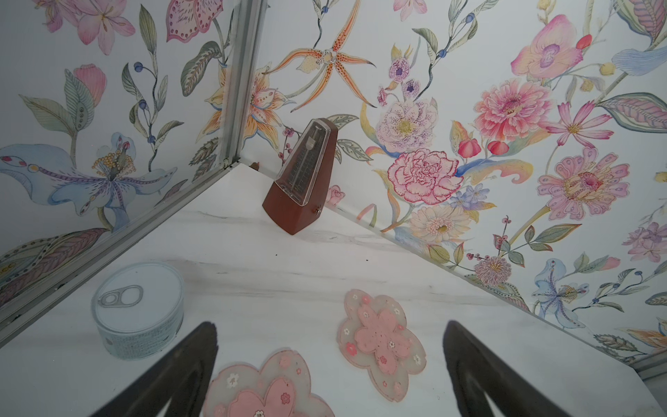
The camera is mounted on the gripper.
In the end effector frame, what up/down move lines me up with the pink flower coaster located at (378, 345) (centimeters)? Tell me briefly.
Looks like 26.4 cm down.
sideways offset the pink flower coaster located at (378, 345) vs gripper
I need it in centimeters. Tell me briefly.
Best guess: 7.9 cm right.
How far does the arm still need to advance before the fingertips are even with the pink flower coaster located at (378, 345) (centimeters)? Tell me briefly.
Approximately 17.2 cm.
